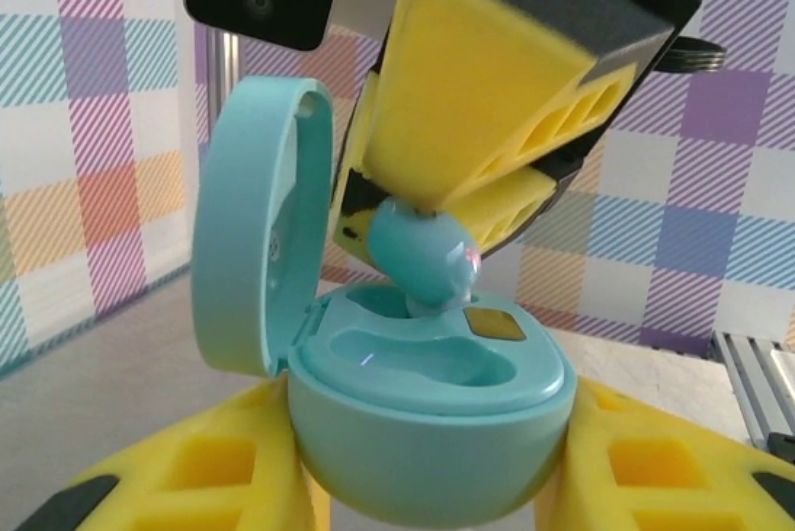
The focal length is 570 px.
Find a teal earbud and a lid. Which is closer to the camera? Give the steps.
Teal earbud: at (419, 255), depth ≈ 9.2 cm
Lid: at (255, 226), depth ≈ 6.4 cm
Compare the depths: 6.4 < 9.2
Answer: lid
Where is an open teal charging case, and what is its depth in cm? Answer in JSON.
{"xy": [429, 408], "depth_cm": 6.1}
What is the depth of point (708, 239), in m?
0.732
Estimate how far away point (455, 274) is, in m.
0.092
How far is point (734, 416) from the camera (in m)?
0.581
